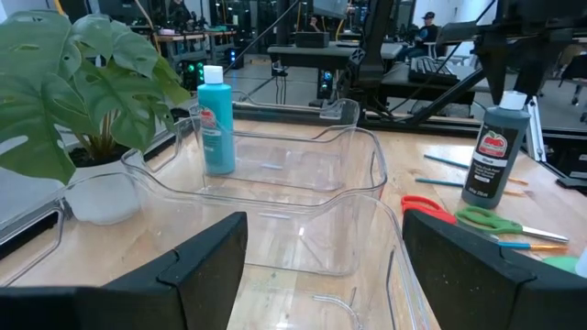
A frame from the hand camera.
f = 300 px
> If the plant near (101, 100) had been mistakenly moved to exactly where the light blue bottle near (215, 93) is, which way would it need to go back in the image, right or left?
left
> Should an alarm that triggers when the light blue bottle near (215, 93) is right of the gripper in the camera view stay silent?
yes
> Would you agree or disagree with calling it a mistake to say the plant near (101, 100) is left of the gripper from the camera's view?
disagree
> Suppose we store range-from-camera for the light blue bottle near (215, 93) and the plant near (101, 100). Which gets the maximum of the two ranges, the plant near (101, 100) or the light blue bottle near (215, 93)?
the light blue bottle
